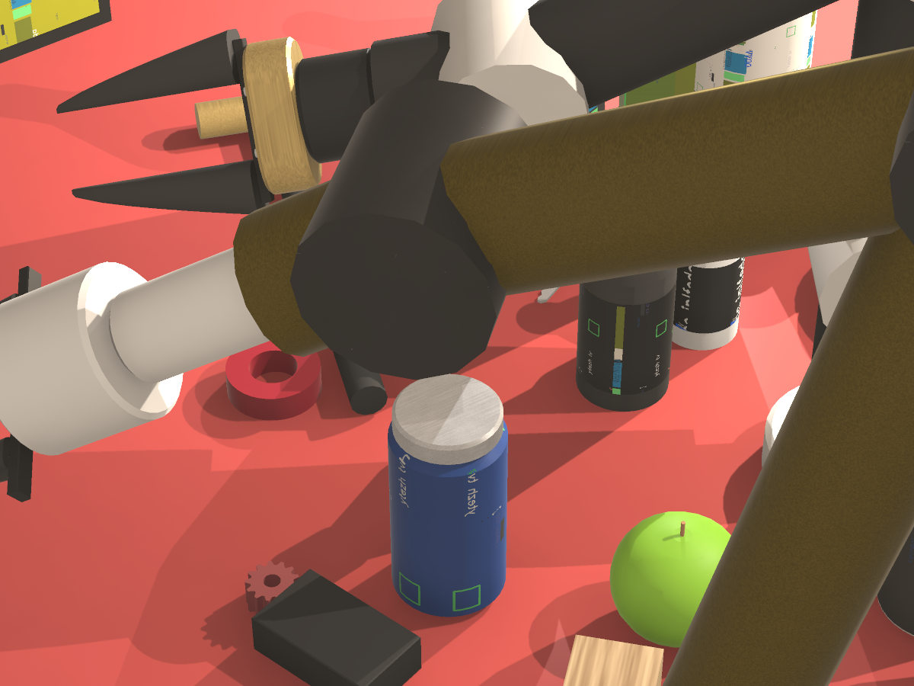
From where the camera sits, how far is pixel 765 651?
3.225 ft

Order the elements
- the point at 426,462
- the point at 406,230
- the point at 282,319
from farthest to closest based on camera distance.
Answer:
1. the point at 426,462
2. the point at 282,319
3. the point at 406,230

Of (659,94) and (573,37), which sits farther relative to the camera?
(659,94)

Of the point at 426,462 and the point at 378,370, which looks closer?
the point at 378,370

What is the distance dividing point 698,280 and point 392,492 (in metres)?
0.298

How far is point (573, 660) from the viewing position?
1356mm

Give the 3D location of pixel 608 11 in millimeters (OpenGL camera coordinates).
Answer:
(80, 174, -1277)

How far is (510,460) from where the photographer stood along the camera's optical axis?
1.548m

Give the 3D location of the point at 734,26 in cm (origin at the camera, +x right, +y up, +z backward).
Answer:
(14.6, 16.6, -127.2)

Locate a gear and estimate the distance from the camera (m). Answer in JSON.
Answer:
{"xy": [267, 584], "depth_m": 1.454}

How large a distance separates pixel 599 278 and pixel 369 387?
0.661m

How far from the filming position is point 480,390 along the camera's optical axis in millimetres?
1387

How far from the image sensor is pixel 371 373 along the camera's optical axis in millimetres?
1574

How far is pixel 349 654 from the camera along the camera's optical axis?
4.557ft

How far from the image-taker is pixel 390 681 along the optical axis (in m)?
1.392

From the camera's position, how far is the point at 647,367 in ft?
5.117

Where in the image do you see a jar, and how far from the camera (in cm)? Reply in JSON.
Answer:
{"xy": [448, 495], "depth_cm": 137.2}

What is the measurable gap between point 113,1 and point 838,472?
1.160 metres

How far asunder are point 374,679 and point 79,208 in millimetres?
518
